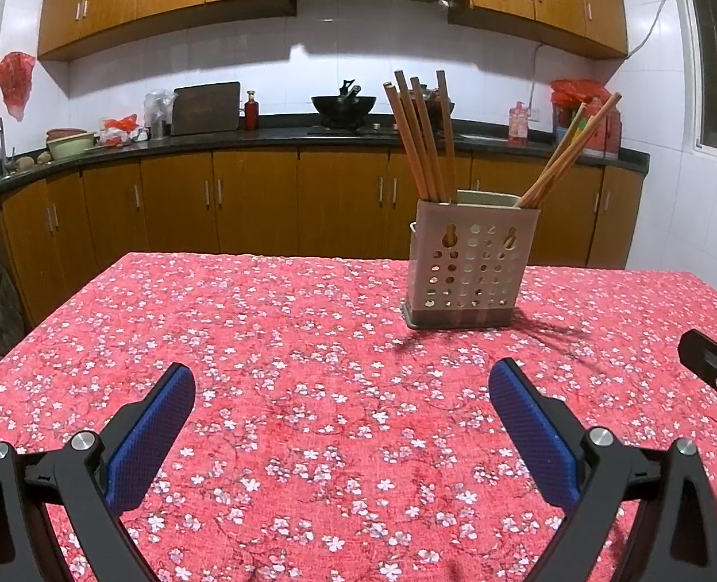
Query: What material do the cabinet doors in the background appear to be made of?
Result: Wood
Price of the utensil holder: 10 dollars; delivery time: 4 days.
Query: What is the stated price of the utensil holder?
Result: 10 dollars
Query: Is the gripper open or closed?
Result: It is open.
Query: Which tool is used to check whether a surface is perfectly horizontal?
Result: A spirit level
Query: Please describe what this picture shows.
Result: A robotic gripper is positioned over a table with a floral covering, on which a perforated holder containing several sticks stands, with a kitchen in the background.
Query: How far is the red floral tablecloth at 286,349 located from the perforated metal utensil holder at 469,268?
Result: 20.5 cm
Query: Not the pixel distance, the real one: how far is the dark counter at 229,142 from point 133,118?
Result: 98.9 cm
